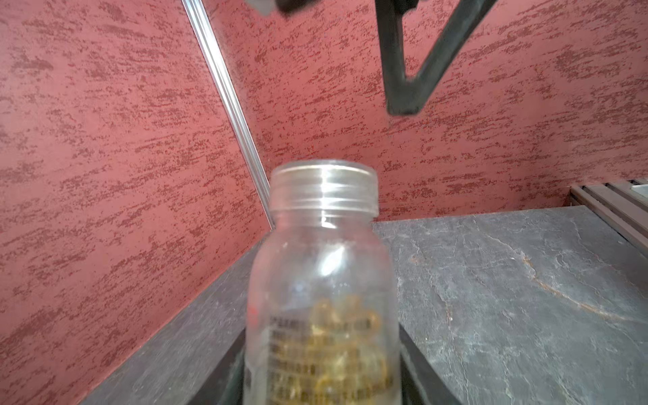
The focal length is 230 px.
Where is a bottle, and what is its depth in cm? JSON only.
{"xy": [322, 345], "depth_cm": 5.6}
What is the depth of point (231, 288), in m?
0.495
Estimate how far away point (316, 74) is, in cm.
55.4
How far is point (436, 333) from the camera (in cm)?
26.7
